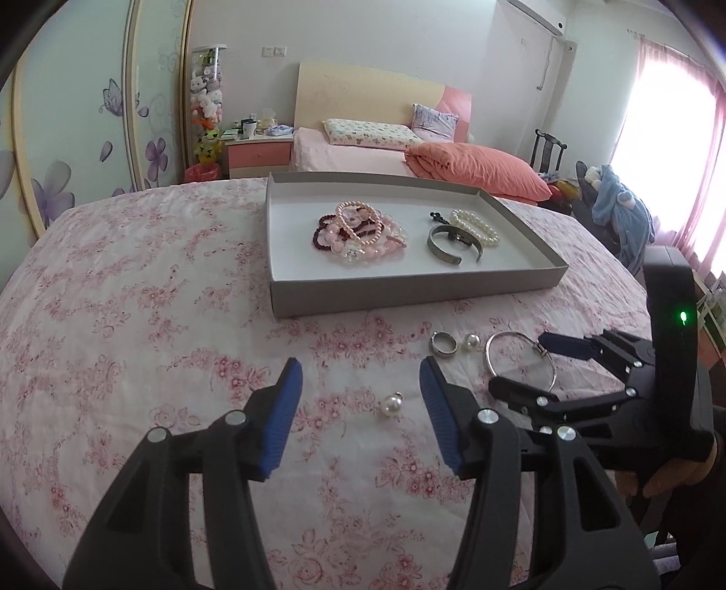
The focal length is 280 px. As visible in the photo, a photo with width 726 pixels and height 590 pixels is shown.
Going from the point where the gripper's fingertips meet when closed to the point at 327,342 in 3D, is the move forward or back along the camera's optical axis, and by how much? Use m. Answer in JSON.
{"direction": "forward", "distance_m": 0.058}

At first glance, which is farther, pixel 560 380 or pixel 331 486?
pixel 560 380

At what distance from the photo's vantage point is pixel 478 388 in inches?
6.98

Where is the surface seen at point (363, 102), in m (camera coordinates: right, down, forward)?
(0.011, -1.493, 1.773)

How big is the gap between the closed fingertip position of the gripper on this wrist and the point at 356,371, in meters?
0.05

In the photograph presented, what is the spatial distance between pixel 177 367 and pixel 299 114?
6.988ft

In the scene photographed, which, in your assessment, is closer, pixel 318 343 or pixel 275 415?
pixel 275 415

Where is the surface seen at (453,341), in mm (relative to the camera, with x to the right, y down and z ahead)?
(70, 35, 203)

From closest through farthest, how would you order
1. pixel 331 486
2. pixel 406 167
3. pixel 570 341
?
1. pixel 331 486
2. pixel 570 341
3. pixel 406 167

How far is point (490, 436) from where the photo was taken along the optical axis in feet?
0.22

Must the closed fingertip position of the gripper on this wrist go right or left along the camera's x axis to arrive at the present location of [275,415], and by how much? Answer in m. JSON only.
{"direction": "left", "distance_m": 0.028}

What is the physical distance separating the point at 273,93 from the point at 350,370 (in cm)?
221.4

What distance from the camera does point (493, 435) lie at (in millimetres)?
66

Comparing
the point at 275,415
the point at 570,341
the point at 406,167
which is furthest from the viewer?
the point at 406,167

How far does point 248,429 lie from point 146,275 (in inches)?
8.58

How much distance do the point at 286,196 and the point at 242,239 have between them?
9.7 cm

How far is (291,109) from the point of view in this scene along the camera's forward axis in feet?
5.70

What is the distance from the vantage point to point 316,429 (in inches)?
5.65

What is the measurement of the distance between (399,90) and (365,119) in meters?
0.39

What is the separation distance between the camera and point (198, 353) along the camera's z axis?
0.532ft

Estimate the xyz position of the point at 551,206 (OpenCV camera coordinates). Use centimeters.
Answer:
(167.0, -78.7, 194.3)

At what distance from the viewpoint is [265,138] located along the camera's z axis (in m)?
1.56

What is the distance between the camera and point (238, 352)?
170 millimetres

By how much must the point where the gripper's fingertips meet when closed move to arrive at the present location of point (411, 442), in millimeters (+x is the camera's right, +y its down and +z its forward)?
(29, 50, 15)

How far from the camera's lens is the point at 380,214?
30.4 centimetres

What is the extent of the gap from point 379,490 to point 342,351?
0.310 feet

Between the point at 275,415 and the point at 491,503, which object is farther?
the point at 275,415
